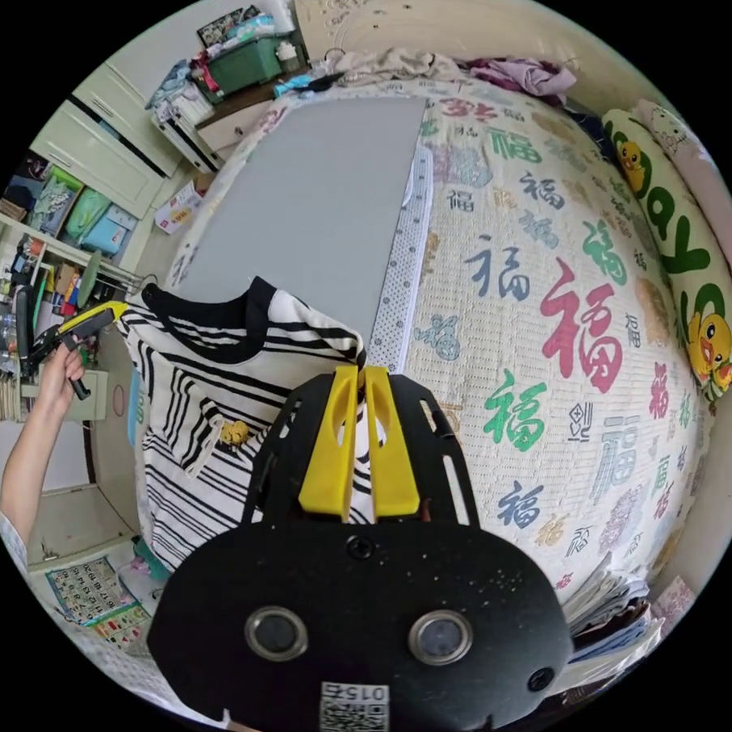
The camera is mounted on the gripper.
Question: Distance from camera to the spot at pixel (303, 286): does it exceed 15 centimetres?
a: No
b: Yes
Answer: b: Yes

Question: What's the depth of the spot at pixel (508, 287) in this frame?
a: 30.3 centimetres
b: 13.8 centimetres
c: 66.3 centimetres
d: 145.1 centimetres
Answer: a: 30.3 centimetres

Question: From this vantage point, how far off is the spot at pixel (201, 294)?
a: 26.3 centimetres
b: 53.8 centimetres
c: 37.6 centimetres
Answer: c: 37.6 centimetres

